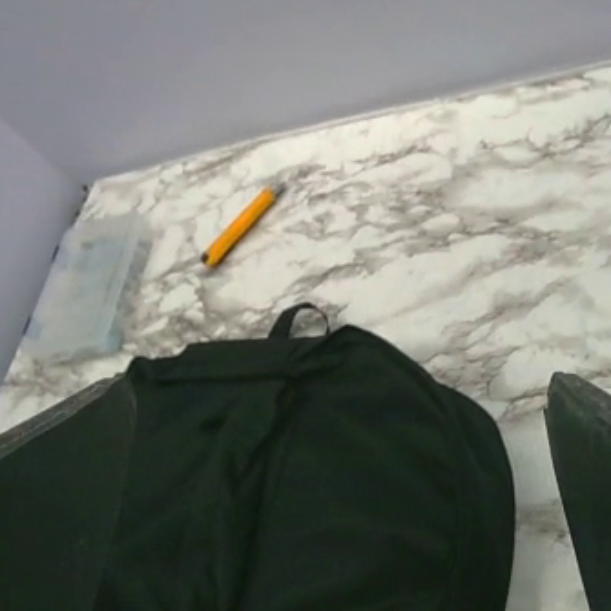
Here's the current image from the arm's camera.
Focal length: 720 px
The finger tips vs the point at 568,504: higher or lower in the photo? higher
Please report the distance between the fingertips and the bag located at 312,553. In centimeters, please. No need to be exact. 43
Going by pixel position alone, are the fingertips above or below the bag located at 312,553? above
